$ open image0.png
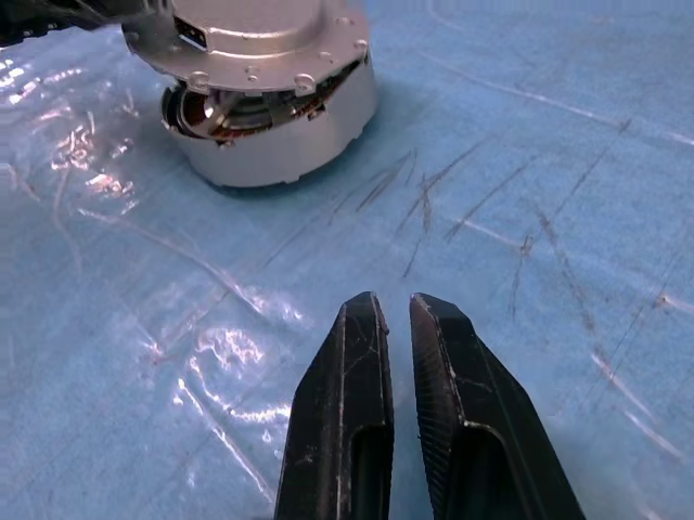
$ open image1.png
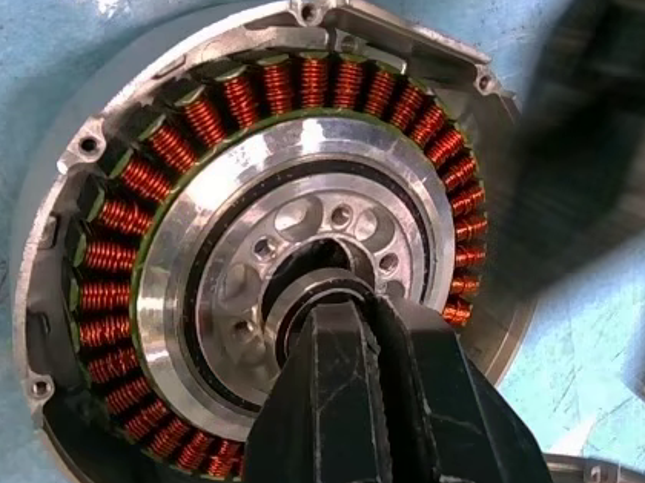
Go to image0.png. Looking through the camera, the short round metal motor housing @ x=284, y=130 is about sixteen centimetres away.
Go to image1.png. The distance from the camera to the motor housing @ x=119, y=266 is nine centimetres.
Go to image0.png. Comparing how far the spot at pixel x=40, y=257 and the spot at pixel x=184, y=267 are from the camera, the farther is the spot at pixel x=40, y=257.
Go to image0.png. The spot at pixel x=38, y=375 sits sixteen centimetres from the camera.
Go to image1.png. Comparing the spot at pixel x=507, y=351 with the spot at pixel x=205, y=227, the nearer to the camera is the spot at pixel x=205, y=227.
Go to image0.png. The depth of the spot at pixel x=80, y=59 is thirty-five centimetres.
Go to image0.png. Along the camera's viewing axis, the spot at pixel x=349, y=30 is seventeen centimetres out.
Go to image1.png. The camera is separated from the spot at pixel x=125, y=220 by nine centimetres.
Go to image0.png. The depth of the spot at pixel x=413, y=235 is fifteen centimetres.
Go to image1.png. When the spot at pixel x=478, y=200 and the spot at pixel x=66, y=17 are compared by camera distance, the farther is the spot at pixel x=478, y=200.
